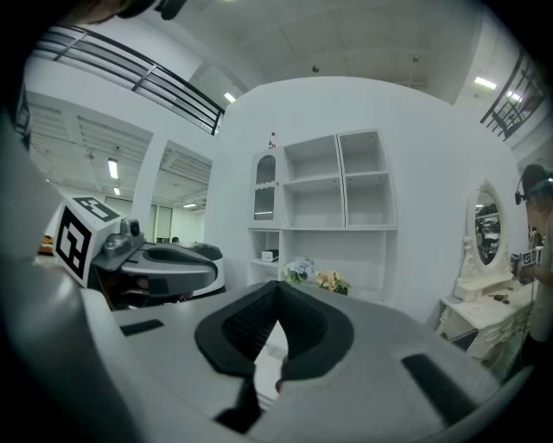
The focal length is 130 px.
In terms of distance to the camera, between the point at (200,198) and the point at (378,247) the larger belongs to the point at (200,198).
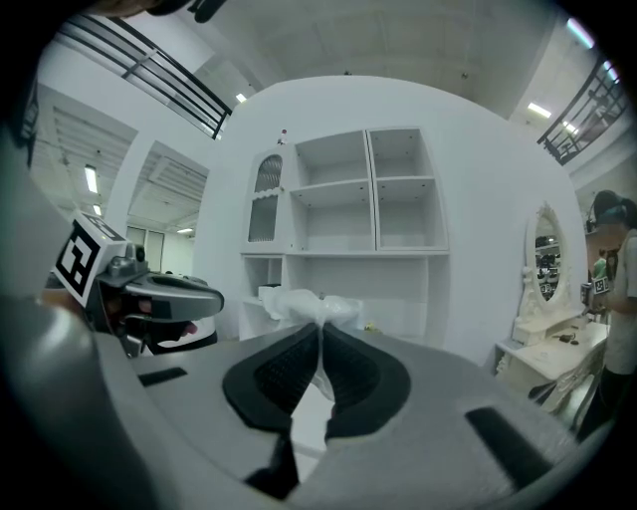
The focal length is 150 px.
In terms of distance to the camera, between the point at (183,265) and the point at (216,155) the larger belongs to the point at (183,265).
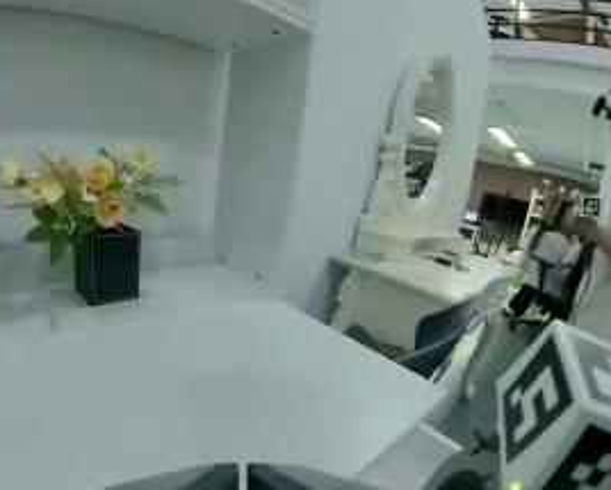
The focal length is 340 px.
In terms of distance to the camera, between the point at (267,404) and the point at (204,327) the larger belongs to the point at (204,327).
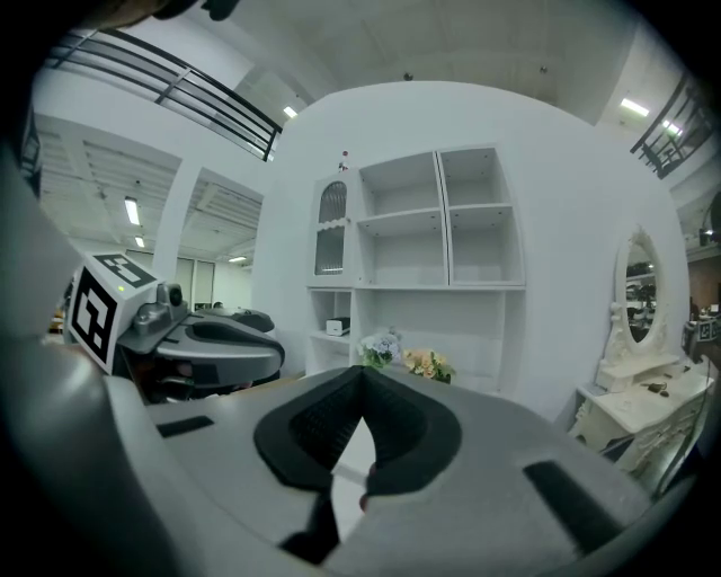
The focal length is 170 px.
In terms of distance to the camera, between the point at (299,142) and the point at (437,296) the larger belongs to the point at (299,142).
